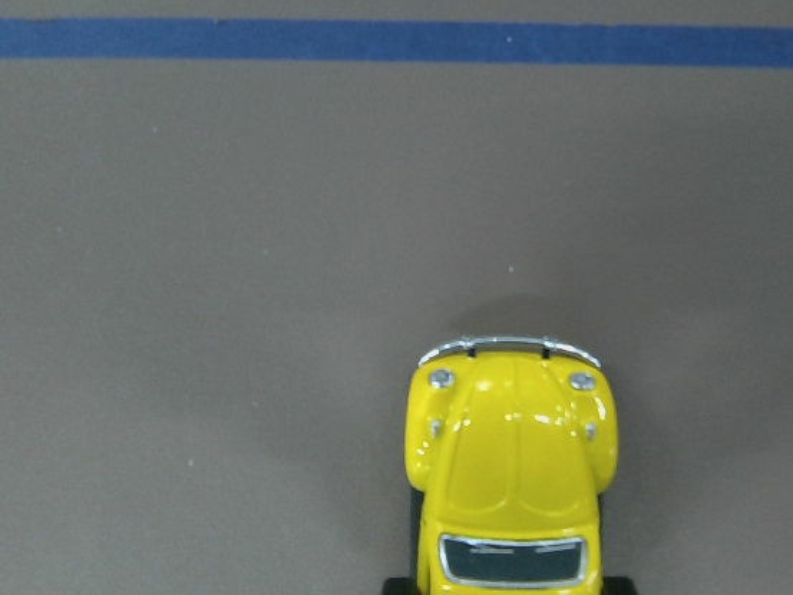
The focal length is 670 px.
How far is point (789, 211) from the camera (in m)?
0.169
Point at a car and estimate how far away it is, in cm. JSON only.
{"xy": [511, 422], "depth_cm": 14.0}
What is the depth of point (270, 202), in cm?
16.9
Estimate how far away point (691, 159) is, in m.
0.169
